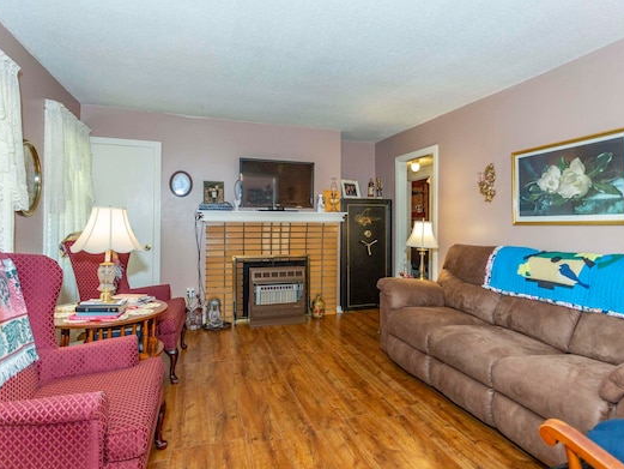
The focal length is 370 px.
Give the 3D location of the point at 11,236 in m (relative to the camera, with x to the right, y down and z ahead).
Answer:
(-1.94, 0.02, 2.51)

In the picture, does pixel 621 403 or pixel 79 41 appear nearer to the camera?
pixel 621 403

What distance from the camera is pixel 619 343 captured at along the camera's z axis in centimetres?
200

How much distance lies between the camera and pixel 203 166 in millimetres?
4610

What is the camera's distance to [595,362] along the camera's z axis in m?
2.00

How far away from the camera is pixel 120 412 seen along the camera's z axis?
1477 mm

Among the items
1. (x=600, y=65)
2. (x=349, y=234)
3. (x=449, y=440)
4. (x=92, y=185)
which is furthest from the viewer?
(x=349, y=234)

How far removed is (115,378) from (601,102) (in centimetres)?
344

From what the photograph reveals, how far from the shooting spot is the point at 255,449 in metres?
2.02

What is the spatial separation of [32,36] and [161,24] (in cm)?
99

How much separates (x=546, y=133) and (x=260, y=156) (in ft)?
10.4

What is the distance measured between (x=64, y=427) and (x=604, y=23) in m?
3.38

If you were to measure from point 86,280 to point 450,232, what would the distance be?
3.52m

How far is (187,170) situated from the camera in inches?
180

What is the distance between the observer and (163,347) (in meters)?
2.64

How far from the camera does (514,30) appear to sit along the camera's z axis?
2.34m

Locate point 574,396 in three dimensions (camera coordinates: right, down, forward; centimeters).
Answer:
(122, 75, 168)

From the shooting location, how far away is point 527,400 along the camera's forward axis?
1.86 m

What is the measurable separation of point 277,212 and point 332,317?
156 cm

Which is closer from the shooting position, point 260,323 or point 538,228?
point 538,228

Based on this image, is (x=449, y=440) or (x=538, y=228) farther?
(x=538, y=228)

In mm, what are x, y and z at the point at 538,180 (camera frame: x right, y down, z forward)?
(1881, -447, 3016)

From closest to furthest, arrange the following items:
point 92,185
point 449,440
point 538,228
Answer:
point 449,440 < point 538,228 < point 92,185
